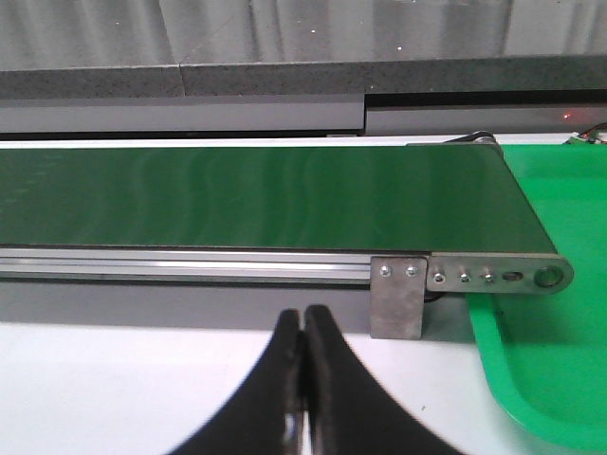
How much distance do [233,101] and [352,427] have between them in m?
0.570

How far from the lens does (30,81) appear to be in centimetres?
59.4

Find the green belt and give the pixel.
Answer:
(248, 194)

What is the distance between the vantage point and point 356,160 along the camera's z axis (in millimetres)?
387

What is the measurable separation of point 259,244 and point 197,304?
9.8 cm

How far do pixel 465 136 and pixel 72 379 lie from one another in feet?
1.586

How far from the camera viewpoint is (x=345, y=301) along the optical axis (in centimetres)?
35.3

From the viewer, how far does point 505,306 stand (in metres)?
0.331

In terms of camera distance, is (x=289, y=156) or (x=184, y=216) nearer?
(x=184, y=216)

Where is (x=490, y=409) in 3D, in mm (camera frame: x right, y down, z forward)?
(106, 110, 269)

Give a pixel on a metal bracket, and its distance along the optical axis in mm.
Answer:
[398, 299], 296 mm

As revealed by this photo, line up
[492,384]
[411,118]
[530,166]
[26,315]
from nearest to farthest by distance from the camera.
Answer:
[492,384] → [26,315] → [530,166] → [411,118]

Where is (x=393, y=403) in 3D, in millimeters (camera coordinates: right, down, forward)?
(14, 29, 74)

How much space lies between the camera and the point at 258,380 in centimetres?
8.1

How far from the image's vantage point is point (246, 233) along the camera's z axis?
0.309 m

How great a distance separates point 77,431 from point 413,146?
0.321m

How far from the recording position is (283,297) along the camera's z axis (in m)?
0.362

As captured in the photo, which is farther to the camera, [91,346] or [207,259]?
[91,346]

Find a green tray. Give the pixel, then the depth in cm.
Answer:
[555,351], 29.6 cm

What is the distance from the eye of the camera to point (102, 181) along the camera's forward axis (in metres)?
0.383
